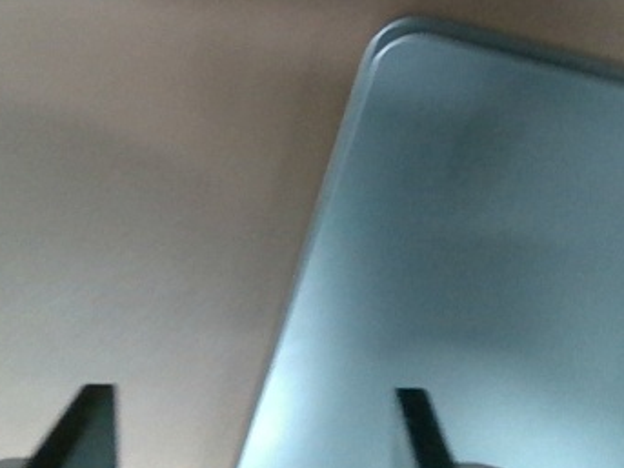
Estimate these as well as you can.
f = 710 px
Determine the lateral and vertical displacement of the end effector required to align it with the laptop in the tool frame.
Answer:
3.7 in right and 1.2 in up
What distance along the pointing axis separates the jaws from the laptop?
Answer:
1.0 in
